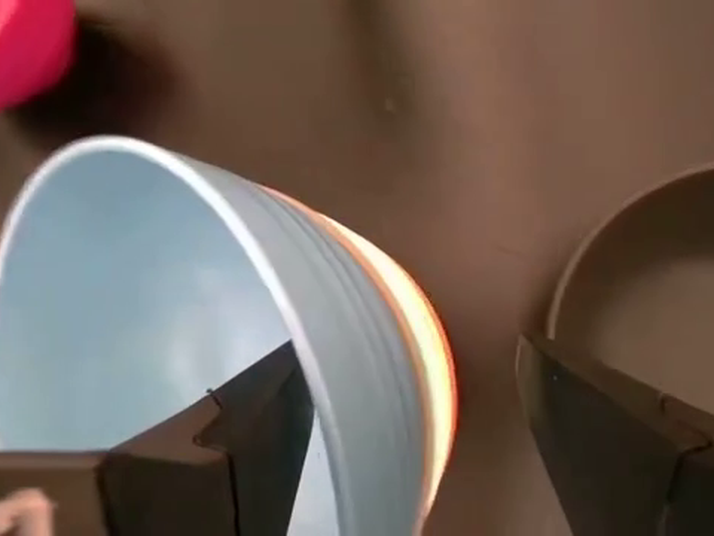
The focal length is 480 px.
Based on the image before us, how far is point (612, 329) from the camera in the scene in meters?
0.228

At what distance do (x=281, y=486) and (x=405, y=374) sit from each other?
45mm

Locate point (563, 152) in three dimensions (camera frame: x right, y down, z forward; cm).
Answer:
(11.3, -6.3, 26.1)

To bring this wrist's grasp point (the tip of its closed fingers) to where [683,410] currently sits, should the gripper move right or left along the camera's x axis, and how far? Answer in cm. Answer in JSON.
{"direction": "right", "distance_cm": 3.4}

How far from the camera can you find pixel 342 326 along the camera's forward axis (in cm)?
9.9

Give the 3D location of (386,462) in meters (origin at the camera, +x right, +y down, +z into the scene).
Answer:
(0.006, 0.040, 0.099)

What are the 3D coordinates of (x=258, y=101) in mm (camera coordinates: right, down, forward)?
(-63, -105, 310)

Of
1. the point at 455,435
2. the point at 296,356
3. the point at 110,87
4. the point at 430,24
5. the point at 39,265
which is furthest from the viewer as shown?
the point at 110,87

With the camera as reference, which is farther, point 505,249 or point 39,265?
point 505,249

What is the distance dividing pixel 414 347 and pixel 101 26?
0.354 metres

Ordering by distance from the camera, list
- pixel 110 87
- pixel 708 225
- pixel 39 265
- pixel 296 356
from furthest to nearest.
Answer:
pixel 110 87
pixel 708 225
pixel 39 265
pixel 296 356

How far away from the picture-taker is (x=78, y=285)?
0.164 m

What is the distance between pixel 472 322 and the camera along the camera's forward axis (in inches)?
10.24

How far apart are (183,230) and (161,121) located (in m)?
0.197

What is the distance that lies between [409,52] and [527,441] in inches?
9.04

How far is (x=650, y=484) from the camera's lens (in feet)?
0.204

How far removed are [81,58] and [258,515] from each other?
1.255 ft

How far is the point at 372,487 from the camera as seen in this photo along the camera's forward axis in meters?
0.093

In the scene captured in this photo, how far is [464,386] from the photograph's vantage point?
0.256 meters

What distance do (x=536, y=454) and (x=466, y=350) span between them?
0.062 metres

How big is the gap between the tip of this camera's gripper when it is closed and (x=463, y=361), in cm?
15.9

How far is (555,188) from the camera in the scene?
0.260m

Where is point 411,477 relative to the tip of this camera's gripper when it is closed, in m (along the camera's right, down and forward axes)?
(0.000, 0.029, 0.003)

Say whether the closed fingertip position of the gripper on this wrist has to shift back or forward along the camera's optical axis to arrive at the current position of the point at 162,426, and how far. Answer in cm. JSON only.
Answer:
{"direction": "back", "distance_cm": 4.3}

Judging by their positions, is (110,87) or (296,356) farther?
(110,87)

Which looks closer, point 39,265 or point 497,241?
point 39,265

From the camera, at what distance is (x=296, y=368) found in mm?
88
